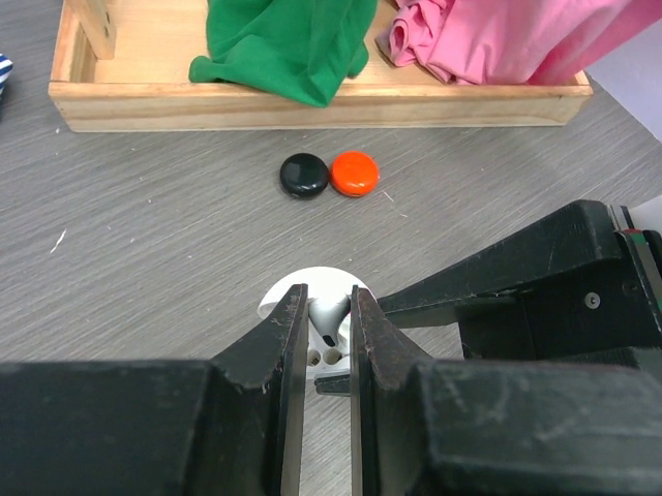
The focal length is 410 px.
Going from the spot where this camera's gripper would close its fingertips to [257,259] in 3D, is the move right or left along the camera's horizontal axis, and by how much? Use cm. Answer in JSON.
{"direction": "left", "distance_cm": 6.6}

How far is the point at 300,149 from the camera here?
431mm

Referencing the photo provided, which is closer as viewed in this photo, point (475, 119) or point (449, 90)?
point (449, 90)

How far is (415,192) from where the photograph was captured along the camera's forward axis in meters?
0.43

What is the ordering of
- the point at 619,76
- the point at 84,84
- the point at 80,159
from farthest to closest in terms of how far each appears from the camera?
the point at 619,76 > the point at 80,159 > the point at 84,84

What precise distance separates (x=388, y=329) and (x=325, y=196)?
31.9 centimetres

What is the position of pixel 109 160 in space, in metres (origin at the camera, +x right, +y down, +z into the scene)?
(-0.216, -0.087, 0.391)

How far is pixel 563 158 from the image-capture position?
0.48 meters

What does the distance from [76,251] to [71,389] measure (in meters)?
0.38

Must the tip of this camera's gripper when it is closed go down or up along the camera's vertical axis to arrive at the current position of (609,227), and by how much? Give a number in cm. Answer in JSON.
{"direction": "up", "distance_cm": 2.4}

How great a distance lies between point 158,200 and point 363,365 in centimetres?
35.3

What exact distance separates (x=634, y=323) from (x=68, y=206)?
417 mm

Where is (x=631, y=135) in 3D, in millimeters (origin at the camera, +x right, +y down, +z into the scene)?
(391, -148, 521)

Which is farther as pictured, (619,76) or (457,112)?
(619,76)

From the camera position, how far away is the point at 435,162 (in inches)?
17.78

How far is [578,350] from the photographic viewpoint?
143 mm

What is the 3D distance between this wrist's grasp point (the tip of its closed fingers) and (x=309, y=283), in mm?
10

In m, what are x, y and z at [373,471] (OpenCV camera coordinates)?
(0.007, 0.039, 0.071)

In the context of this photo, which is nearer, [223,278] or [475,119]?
[223,278]

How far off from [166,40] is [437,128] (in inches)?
12.91

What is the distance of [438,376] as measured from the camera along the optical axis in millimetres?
36

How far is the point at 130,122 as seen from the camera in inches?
15.55

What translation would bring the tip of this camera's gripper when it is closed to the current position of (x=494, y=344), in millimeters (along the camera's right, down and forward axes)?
(76, 26, 32)

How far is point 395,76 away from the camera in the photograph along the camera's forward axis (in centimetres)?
48.8

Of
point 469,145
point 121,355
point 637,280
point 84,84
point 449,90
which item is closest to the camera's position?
point 637,280

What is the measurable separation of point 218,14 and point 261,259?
0.991 feet

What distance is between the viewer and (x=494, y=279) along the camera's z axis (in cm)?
15.0
